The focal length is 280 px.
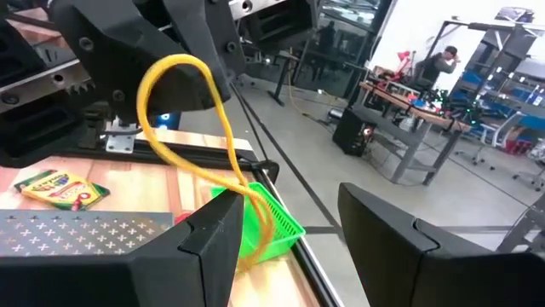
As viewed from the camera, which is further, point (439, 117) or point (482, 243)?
point (439, 117)

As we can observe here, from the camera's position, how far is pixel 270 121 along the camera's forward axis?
3.799m

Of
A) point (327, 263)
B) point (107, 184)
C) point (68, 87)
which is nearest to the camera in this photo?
point (68, 87)

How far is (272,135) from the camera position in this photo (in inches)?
131.91

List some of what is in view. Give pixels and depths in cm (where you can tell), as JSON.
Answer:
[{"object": "green basket", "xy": [287, 231], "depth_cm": 49.3}, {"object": "yellow rubber band", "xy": [209, 128]}]

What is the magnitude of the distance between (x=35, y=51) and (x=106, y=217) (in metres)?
0.189

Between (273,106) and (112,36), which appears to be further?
(273,106)

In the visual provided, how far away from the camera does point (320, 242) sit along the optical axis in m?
1.859

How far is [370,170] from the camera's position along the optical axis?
3299 mm

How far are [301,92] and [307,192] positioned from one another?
138.14 inches

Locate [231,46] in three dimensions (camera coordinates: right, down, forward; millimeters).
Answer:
(-21, -56, 148)

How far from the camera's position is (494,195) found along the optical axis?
12.137 ft

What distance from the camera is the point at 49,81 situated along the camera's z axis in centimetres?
12.9

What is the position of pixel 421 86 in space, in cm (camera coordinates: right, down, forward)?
(185.9, -79.1, 339.2)

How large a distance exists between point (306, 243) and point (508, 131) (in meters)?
5.896

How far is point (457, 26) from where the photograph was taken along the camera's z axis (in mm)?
3543

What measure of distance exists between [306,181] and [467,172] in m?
3.165

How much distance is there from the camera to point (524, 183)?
180.61 inches
